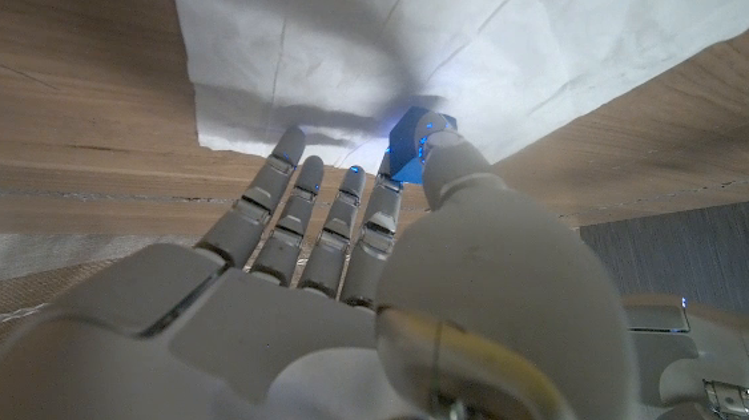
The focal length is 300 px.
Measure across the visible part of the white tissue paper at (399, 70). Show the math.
Real size: about 21.9 cm
Endpoints: (189, 70), (665, 70)
Size in the image = 665 - 189 = 476 px
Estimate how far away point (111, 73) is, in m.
0.126
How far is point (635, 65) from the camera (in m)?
0.138
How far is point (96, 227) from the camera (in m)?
0.435
